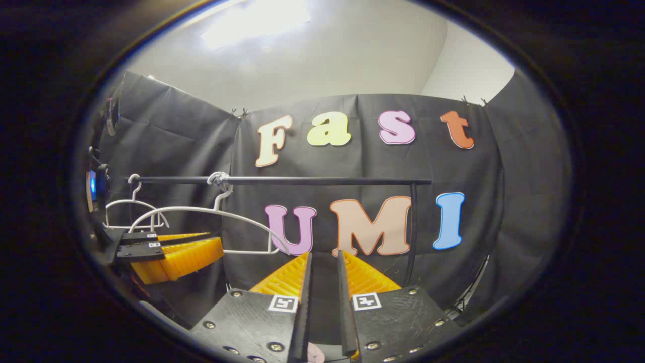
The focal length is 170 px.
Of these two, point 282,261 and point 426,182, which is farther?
point 282,261

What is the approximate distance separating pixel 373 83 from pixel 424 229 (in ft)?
5.206

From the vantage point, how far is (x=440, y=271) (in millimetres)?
481

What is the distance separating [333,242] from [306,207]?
0.731 feet

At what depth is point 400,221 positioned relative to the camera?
595mm

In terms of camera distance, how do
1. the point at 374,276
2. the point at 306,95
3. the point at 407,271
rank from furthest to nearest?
the point at 306,95
the point at 407,271
the point at 374,276

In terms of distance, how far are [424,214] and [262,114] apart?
126.5cm

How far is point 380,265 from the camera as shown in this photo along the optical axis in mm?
600

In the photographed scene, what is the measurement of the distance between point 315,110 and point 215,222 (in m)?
1.021

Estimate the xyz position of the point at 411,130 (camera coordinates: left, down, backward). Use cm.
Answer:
(-44.4, -31.4, -67.5)

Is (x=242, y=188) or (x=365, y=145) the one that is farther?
(x=242, y=188)

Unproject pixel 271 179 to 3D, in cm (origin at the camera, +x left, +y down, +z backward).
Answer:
(10.8, -1.3, -31.7)

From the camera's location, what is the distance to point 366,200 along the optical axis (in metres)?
0.664

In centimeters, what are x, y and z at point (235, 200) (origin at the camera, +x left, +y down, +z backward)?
(56.5, 11.2, -91.0)

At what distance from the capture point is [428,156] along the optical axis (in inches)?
24.02

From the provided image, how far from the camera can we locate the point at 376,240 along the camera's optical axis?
62.1 cm

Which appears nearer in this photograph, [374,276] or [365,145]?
[374,276]

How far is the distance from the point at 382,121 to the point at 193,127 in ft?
3.663

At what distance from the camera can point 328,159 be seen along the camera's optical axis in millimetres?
780

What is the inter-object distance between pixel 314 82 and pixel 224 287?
2.077 metres

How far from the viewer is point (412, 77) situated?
3.533ft

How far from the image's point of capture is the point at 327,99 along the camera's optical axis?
924mm

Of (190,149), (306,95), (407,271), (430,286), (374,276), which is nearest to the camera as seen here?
(374,276)
